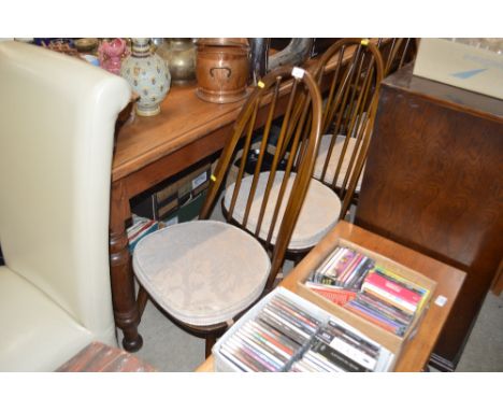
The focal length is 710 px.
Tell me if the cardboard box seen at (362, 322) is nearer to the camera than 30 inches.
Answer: no
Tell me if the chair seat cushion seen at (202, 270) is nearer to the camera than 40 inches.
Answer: no
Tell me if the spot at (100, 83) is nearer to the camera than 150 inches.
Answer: yes
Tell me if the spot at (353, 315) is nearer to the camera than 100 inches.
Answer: yes
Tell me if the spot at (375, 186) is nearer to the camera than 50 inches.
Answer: no
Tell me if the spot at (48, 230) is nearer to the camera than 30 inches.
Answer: no
